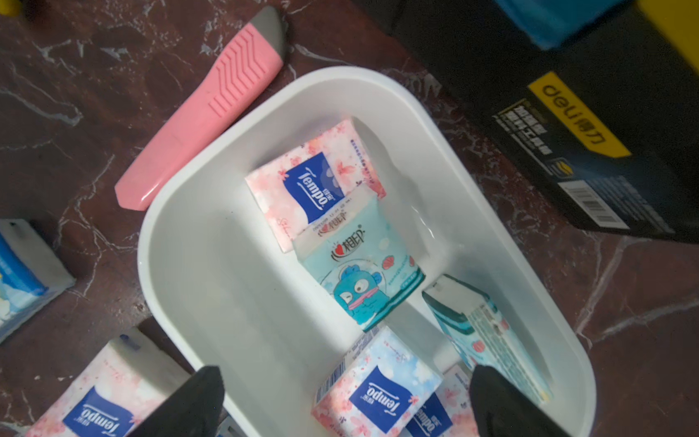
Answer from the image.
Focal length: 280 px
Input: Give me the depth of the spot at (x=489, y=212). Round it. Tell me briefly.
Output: Its depth is about 15 cm.
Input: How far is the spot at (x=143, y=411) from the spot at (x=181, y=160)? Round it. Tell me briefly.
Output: About 15 cm apart.
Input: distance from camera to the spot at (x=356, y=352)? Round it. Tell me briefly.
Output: Roughly 19 cm from the viewpoint.
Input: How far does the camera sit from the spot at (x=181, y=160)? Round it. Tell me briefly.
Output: The depth is 19 cm.
